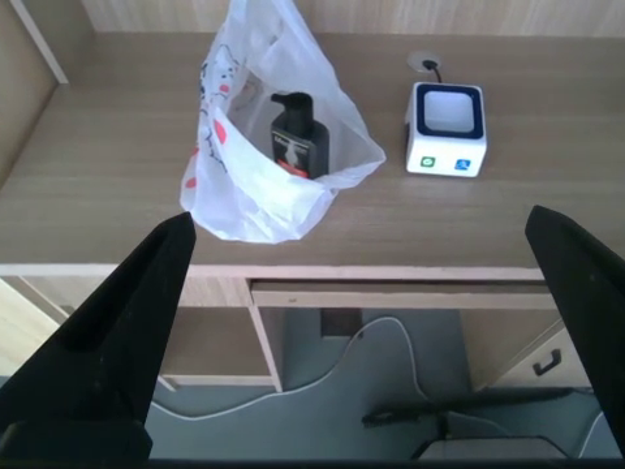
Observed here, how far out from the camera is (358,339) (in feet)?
3.950

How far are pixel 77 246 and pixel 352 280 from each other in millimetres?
343

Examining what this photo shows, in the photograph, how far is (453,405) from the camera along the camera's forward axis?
3.605 feet

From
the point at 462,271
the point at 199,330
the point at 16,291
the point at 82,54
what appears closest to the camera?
the point at 462,271

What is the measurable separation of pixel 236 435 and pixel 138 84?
2.678 feet

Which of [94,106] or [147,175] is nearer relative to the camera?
[147,175]

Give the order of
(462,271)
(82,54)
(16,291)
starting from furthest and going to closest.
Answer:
(82,54) → (16,291) → (462,271)

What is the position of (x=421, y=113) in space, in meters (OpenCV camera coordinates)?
(0.141, -0.157, 0.574)

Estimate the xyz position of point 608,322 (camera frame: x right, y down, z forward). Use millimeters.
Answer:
(62, 19, 91)

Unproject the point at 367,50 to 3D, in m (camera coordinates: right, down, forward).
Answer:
(0.094, -0.318, 0.763)

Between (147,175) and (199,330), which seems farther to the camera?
(199,330)

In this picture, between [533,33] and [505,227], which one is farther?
[533,33]

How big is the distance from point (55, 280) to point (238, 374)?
0.569 metres

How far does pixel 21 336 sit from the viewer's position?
0.836 m

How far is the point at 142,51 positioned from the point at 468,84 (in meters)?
0.550

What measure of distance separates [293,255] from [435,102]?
0.283m

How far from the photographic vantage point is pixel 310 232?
0.535 meters

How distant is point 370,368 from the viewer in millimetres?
1157

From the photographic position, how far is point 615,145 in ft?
2.066

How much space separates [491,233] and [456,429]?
0.731 m

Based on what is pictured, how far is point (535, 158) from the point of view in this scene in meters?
0.614

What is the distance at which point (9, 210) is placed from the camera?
55.6 centimetres

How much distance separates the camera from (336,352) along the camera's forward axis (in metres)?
1.182
